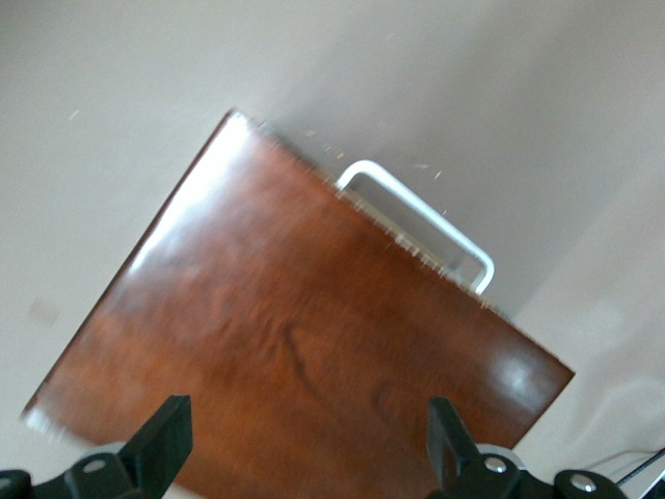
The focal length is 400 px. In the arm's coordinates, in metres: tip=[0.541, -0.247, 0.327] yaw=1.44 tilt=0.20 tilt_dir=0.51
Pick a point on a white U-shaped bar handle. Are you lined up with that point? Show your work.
White U-shaped bar handle: pixel (366, 166)
Where the gripper would land: (299, 298)
Offset right in the picture ≈ 0.090 m
Offset up in the picture ≈ 0.082 m
Picture right, in the arm's axes = (cos(yaw), sin(yaw)) = (cos(1.44), sin(1.44)) = (0.130, 0.991)
Picture up, in the arm's axes = (-sin(yaw), cos(yaw)) = (-0.991, 0.130)
Move = offset right × picture right + offset up × picture up = 0.090 × (0.130, 0.991) + 0.082 × (-0.991, 0.130) = (-0.070, 0.100) m
New position = tip + move = (0.541, -0.247) + (-0.070, 0.100) = (0.471, -0.147) m
Length of the move = √((-0.070)² + 0.100²) = 0.122 m
Lined up (within 0.02 m)? 0.122 ≥ 0.02, so no
